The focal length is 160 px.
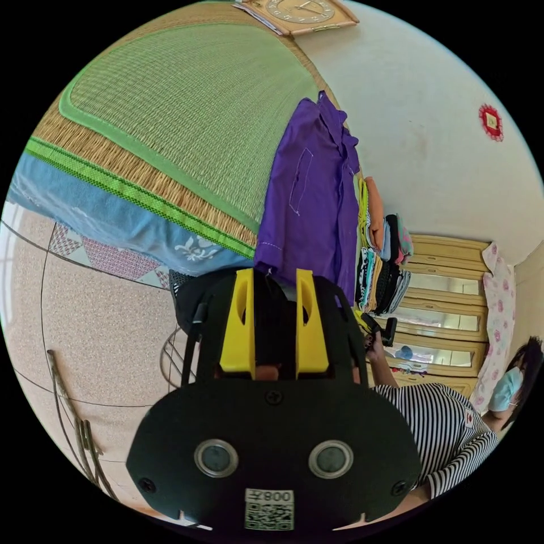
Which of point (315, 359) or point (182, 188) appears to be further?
point (182, 188)

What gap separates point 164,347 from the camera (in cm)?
57.5

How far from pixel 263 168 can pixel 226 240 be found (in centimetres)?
12.8

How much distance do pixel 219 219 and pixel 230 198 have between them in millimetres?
30

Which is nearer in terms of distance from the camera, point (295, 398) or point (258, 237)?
point (295, 398)

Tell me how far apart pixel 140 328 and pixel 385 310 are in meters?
1.540

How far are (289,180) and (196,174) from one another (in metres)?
0.161

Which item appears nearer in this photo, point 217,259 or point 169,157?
point 169,157

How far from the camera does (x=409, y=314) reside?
1.238m

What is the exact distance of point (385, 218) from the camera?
3.711 feet

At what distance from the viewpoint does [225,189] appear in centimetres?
16.2

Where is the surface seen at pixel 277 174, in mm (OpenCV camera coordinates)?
(7, -155, 213)

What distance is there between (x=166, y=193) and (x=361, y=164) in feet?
4.240

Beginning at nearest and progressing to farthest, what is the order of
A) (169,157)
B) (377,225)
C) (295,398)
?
(295,398)
(169,157)
(377,225)

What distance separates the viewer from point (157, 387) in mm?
545

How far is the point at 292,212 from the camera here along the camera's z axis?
256 mm

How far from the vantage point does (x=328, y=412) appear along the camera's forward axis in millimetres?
41

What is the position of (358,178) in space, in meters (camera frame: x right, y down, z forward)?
(0.569, -0.650, 0.848)

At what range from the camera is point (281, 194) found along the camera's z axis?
220 millimetres

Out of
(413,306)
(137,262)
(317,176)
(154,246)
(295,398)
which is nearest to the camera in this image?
(295,398)

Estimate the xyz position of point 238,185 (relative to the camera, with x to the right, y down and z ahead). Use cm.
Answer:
(-4.3, -11.2, 17.4)

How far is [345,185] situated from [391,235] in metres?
1.009

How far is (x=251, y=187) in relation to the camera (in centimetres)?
19.1
